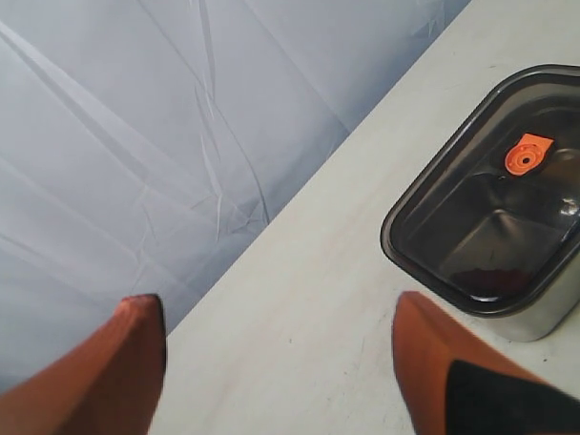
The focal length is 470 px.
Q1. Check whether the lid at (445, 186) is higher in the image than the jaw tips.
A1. Yep.

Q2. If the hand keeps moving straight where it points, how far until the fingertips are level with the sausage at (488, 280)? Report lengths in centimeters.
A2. 23.0

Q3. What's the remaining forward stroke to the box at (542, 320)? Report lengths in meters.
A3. 0.178

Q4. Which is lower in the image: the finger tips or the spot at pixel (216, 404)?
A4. The spot at pixel (216, 404).

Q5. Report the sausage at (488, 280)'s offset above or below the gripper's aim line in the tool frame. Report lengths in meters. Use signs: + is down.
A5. 0.118

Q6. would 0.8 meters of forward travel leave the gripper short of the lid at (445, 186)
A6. Nope.

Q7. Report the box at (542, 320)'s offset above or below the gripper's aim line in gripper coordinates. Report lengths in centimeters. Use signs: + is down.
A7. 11.9

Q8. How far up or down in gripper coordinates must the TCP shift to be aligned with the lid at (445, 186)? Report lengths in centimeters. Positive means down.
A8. 6.8

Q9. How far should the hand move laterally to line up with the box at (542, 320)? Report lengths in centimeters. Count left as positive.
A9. -18.4

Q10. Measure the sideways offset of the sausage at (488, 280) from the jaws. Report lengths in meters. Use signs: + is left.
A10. -0.169

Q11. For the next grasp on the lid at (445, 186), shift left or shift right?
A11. right

